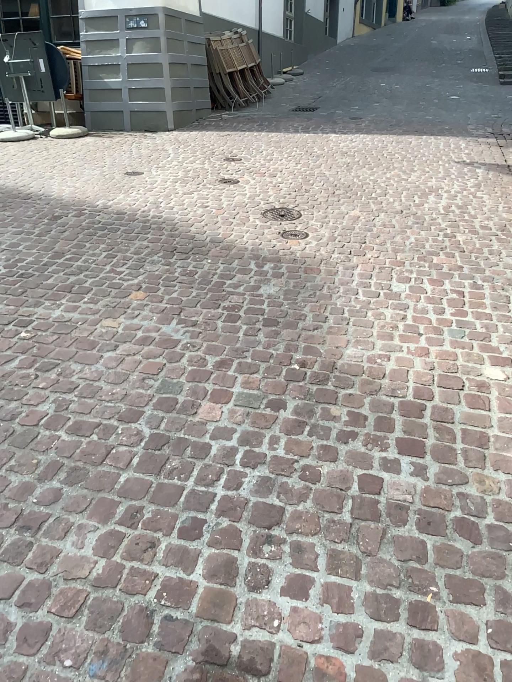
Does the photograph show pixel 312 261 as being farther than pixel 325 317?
Yes

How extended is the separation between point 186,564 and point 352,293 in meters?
1.96

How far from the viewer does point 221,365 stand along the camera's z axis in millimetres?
2549

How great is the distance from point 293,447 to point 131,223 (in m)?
2.66

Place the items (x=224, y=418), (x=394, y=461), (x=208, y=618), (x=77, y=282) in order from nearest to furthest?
(x=208, y=618), (x=394, y=461), (x=224, y=418), (x=77, y=282)

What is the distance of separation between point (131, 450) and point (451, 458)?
114cm

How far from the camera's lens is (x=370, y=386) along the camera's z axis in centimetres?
241

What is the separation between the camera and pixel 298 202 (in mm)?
4609

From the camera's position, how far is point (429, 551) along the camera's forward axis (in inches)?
65.7

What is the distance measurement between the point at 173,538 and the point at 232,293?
5.66 feet

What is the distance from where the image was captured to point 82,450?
203cm

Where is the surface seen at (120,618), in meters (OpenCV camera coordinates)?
(-0.35, 0.74, 1.47)

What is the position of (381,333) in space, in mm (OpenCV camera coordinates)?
(625, -2, 2809)

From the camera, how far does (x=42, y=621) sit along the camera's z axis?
1.47 metres

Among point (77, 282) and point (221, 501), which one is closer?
point (221, 501)

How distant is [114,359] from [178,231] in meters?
1.70

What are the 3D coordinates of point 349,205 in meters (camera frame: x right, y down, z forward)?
(0.76, -1.03, 4.55)

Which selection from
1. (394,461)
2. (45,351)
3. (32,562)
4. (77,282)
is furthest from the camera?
(77,282)

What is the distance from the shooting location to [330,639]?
143 centimetres

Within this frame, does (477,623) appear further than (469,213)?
No

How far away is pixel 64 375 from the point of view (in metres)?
2.45

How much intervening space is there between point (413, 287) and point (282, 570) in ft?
6.82

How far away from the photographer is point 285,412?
7.38 ft
